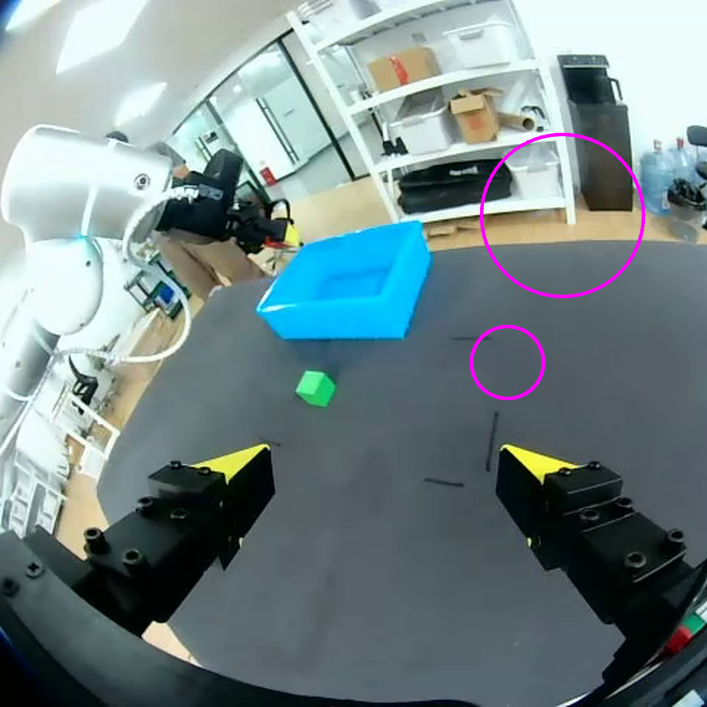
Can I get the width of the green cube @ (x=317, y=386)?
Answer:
That'd be about 4.2 cm.
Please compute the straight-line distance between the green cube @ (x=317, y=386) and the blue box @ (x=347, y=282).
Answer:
~23.0 cm
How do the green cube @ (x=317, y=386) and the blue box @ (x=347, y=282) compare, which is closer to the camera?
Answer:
The green cube is in front.
